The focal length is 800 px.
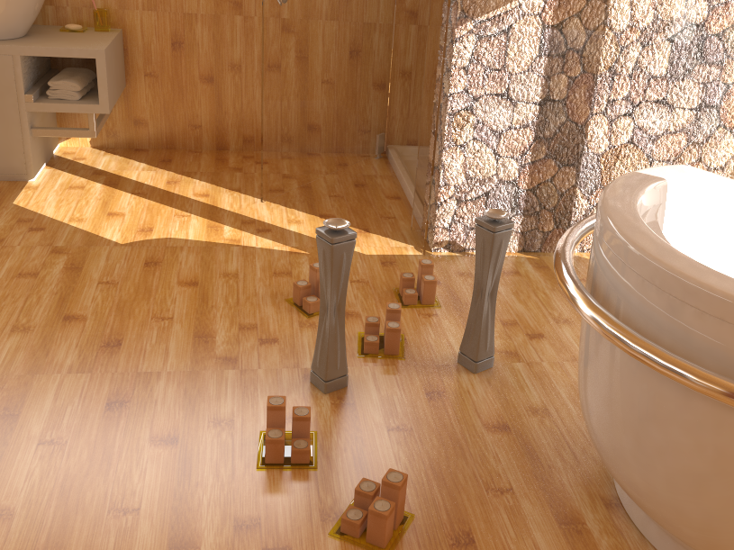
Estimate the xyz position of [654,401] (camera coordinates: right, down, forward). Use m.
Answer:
(0.52, 0.23, 1.45)

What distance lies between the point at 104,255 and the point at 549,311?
1558mm

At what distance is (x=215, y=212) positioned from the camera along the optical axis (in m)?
3.26

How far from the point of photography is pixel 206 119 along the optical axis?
3.92 m

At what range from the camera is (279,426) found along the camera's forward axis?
6.29 feet

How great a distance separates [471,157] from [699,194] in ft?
3.61

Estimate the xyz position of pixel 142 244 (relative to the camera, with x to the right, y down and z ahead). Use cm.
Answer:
(-82, -11, 295)

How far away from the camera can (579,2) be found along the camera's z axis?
265cm

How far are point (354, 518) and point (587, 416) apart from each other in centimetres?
54

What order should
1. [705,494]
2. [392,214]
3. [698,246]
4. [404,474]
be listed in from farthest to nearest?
1. [392,214]
2. [698,246]
3. [404,474]
4. [705,494]

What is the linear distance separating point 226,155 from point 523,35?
1765mm

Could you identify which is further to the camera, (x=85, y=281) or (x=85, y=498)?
(x=85, y=281)

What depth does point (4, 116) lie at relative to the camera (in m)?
3.31

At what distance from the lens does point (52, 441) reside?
75.8 inches

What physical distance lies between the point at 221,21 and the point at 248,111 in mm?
442

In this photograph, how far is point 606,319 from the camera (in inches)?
56.0

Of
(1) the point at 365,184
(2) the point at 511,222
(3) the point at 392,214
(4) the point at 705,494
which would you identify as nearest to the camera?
(4) the point at 705,494

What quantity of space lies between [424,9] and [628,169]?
1.42 metres

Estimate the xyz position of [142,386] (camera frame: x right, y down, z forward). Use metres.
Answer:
(-0.59, 0.30, 2.14)

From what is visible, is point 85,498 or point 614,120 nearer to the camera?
point 85,498

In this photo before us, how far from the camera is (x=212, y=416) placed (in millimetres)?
2046

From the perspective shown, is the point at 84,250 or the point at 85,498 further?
the point at 84,250

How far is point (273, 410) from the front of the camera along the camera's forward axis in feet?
6.23
